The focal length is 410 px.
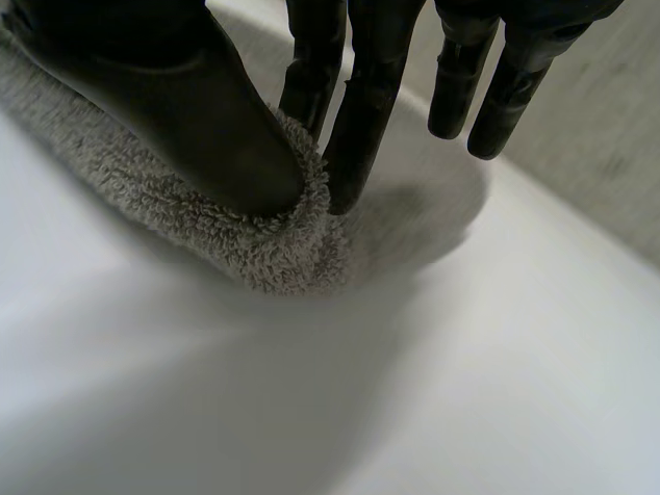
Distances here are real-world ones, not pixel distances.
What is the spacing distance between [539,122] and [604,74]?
0.296ft

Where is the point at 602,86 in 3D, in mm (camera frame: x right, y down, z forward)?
(352, -208, 525)

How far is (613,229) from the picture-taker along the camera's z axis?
542 millimetres

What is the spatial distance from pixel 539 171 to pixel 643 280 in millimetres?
197

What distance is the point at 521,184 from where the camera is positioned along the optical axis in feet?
1.745

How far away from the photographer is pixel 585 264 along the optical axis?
1.409 feet

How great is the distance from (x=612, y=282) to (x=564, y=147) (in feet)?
0.728

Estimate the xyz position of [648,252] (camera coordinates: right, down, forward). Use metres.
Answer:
(0.407, 0.006, 0.524)

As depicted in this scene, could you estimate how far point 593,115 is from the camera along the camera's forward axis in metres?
0.536

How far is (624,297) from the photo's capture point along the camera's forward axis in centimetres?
41.5

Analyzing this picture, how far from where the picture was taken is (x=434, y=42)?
0.653 m

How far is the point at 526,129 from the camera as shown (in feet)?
1.936

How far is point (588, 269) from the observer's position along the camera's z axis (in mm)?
423

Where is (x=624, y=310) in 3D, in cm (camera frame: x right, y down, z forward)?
(28.5, 6.1, 39.6)

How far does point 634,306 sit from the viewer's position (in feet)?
1.355

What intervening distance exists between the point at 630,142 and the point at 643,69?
0.087 metres
